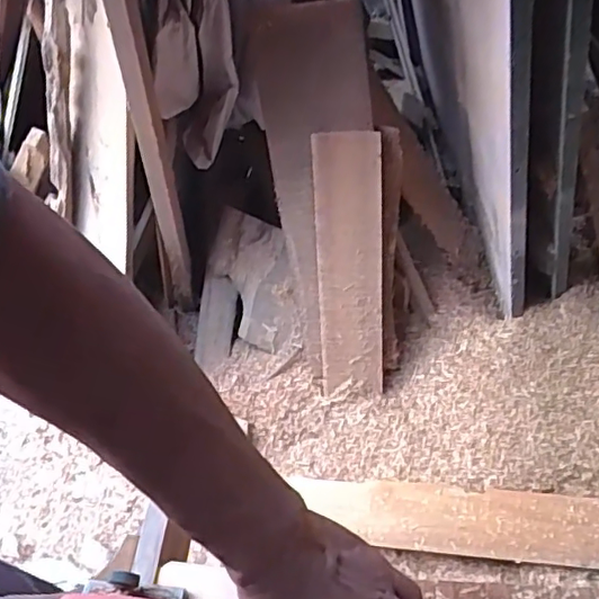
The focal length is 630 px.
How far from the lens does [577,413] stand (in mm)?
1068

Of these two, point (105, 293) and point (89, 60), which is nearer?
point (105, 293)

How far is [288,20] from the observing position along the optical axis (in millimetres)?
998

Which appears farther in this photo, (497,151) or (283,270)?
(283,270)

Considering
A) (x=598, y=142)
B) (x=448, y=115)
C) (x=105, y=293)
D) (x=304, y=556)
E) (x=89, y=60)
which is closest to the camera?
(x=105, y=293)

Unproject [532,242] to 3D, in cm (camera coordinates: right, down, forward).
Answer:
(37.1, -9.0, 100.8)

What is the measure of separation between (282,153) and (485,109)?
0.40m

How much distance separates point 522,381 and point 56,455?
0.90m

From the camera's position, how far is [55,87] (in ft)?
3.52

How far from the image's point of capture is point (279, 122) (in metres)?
1.13

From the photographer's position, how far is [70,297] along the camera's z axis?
0.27 metres

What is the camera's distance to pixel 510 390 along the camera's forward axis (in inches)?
44.49

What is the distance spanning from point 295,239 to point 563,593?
78.1 centimetres

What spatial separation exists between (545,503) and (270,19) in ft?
2.97

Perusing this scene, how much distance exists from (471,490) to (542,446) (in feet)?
0.47

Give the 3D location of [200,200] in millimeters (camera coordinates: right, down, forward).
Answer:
(-210, -210, 1355)

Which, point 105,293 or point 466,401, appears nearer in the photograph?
point 105,293

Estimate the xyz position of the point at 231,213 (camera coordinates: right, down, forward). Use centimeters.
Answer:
(-13.1, -16.6, 122.4)

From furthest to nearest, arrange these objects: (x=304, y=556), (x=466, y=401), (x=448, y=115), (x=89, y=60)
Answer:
(x=448, y=115) > (x=466, y=401) > (x=89, y=60) > (x=304, y=556)

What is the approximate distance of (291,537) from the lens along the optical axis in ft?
1.09

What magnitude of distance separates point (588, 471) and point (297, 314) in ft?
1.86

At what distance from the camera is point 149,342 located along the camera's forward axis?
28.7cm

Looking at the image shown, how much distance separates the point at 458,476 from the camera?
1.10m
